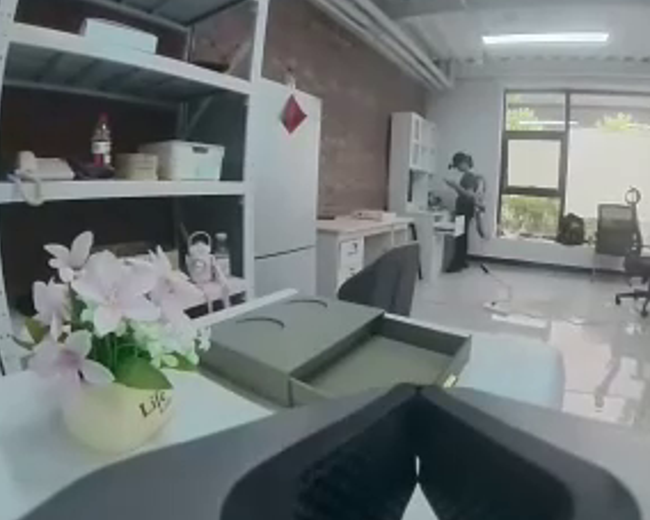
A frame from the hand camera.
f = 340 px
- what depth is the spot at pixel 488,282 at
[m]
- The camera sees the spot at pixel 488,282 at a depth of 3.58 m.
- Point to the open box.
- 330,349
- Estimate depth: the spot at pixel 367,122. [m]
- The z-distance from the camera to the spot at pixel 367,122 is 3.39 m.
